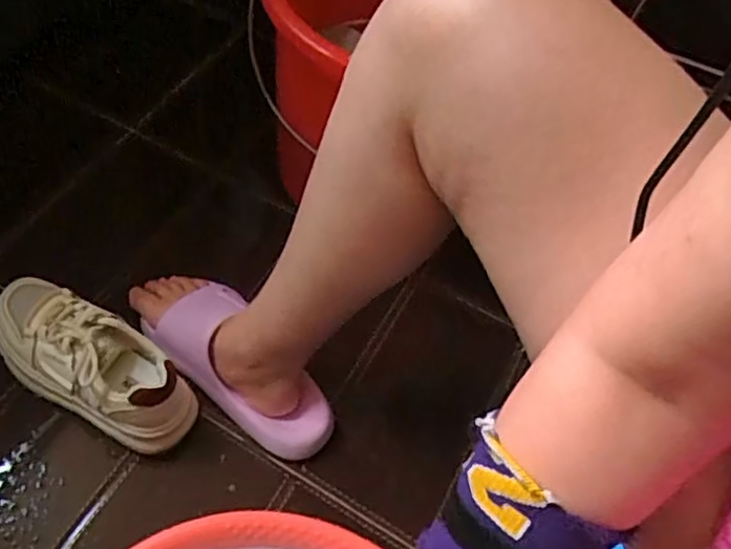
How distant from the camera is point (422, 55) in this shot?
39.7 centimetres

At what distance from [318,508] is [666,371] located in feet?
1.439

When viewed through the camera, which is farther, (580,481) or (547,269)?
(547,269)

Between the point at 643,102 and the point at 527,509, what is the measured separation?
8.75 inches

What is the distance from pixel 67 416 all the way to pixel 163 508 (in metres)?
0.147

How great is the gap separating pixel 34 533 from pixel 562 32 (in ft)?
2.019

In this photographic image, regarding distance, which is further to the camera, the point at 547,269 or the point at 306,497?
the point at 306,497

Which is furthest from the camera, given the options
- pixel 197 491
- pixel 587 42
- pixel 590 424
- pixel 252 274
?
pixel 252 274

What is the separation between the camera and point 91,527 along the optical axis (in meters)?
0.614

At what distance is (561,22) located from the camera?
38.3 centimetres

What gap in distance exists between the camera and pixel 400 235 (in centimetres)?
51.2

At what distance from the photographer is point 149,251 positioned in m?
0.955

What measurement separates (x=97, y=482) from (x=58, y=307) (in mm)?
187

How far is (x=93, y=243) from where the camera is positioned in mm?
914

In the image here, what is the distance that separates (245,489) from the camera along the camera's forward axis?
67.1cm

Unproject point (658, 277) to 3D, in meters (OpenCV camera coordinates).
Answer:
(0.125, 0.002, 0.315)

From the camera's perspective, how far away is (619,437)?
0.345m

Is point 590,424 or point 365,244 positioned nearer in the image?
point 590,424

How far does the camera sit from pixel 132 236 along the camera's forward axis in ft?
3.048

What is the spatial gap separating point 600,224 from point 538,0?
127 millimetres

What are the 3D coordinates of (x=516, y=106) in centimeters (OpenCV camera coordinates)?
(8.1, -9.3, 38.8)

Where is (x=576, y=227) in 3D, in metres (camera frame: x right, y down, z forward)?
(0.116, -0.026, 0.400)

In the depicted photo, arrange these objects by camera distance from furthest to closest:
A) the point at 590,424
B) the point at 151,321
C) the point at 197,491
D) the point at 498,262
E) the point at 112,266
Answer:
the point at 112,266 → the point at 151,321 → the point at 197,491 → the point at 498,262 → the point at 590,424
